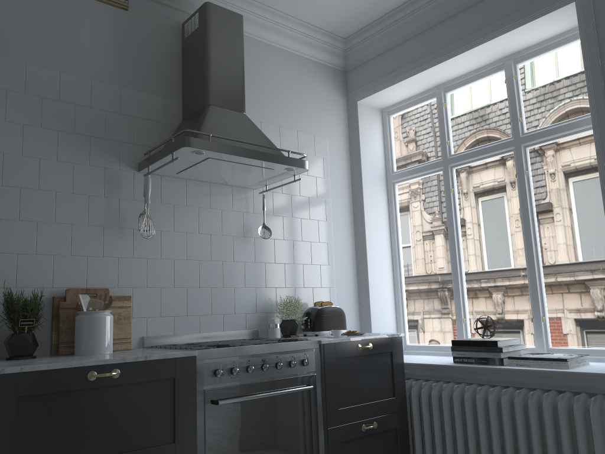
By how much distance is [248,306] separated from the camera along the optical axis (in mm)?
3398

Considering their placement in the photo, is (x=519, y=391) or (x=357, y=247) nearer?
(x=519, y=391)

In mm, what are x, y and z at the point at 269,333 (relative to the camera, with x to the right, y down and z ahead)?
(-209, 676, 3340)

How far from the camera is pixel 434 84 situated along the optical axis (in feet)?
13.1

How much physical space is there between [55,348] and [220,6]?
238 cm

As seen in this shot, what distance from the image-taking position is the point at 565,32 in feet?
10.9

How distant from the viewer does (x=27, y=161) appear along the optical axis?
2.67 m

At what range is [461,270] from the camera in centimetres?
379

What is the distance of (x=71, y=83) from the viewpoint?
113 inches

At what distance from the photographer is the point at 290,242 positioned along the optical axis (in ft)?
12.2

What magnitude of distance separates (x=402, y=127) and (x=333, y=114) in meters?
0.60

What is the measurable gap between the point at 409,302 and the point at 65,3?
3096 millimetres

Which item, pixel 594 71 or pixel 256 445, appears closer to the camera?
pixel 256 445

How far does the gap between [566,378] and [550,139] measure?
1.51 metres

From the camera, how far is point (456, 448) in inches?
124

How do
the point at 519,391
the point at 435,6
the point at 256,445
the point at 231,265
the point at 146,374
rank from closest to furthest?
1. the point at 146,374
2. the point at 256,445
3. the point at 519,391
4. the point at 231,265
5. the point at 435,6

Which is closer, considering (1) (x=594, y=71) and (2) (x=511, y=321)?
(1) (x=594, y=71)

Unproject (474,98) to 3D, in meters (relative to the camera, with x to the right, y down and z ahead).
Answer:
(1.26, -0.94, 3.83)

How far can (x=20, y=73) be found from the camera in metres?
2.71

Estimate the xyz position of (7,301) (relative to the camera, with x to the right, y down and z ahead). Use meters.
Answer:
(-1.35, 0.34, 2.39)

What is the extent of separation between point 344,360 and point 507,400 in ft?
2.99

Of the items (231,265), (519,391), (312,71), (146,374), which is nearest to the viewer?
(146,374)

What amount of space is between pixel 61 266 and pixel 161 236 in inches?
22.9
